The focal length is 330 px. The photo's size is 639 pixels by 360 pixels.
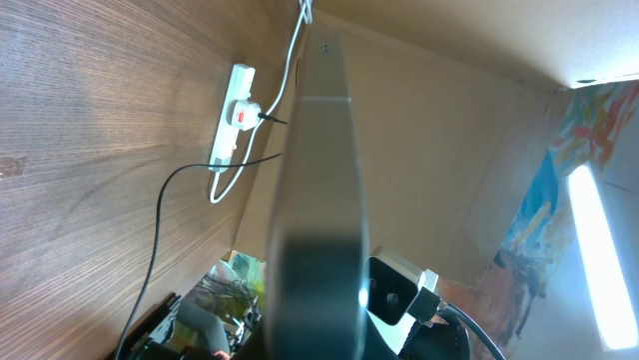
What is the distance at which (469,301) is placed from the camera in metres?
2.593

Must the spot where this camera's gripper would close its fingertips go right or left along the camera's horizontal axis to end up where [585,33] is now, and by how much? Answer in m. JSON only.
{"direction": "right", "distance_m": 0.479}

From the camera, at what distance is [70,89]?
260 mm

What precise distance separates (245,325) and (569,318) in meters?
2.499

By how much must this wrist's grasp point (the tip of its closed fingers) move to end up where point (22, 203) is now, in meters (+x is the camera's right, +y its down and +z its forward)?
(-0.238, -0.016, 0.162)

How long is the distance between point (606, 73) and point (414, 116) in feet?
1.388

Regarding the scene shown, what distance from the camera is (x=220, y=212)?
78.6cm

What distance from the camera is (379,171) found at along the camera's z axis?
0.955 meters

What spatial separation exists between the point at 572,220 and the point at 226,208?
2.672 meters

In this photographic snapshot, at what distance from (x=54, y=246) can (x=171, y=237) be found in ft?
0.837

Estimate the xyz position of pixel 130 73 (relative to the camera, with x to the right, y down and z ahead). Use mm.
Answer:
(-189, -107, 319)

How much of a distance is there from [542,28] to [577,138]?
2254mm

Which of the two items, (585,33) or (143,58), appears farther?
(585,33)

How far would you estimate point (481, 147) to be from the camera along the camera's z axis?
0.931 m

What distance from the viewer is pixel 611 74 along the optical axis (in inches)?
27.34

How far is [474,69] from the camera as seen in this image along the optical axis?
88.8 centimetres

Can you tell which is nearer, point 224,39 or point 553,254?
point 224,39

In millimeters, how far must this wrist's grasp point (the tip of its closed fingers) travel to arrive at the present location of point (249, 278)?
2566

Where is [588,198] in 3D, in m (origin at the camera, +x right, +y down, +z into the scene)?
(1.695, 0.110, 2.022)

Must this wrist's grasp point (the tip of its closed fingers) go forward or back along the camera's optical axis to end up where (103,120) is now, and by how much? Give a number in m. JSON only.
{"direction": "forward", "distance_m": 0.212}

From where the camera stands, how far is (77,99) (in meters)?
0.270

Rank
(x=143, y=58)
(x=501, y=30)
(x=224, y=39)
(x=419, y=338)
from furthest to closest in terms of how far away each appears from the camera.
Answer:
(x=501, y=30) > (x=224, y=39) > (x=143, y=58) > (x=419, y=338)

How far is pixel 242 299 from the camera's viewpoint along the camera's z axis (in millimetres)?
2357

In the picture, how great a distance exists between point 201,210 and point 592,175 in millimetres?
2407

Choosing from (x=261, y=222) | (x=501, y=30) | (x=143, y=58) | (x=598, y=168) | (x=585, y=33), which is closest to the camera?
(x=143, y=58)

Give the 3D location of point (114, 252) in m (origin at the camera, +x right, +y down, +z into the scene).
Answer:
(-0.262, 0.091, 0.409)

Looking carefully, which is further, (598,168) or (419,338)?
(598,168)
